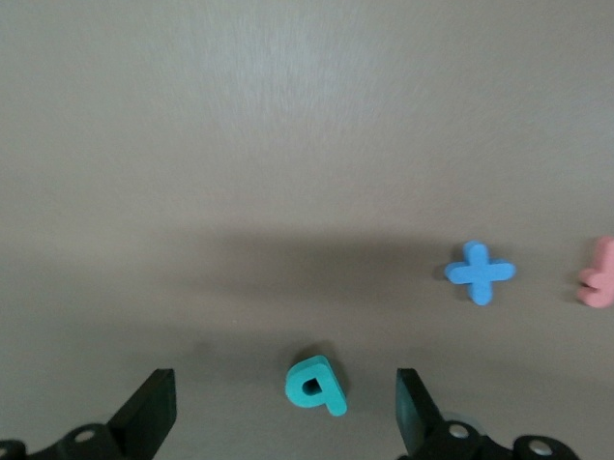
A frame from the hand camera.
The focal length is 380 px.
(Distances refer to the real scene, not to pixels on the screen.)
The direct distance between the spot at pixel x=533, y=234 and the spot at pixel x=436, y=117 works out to 7.3 cm.
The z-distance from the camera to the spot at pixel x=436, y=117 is 16.8 cm.
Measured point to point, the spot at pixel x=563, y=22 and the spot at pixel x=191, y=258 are 19.7 cm apart.
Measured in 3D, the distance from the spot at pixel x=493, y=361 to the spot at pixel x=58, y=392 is 23.0 cm.
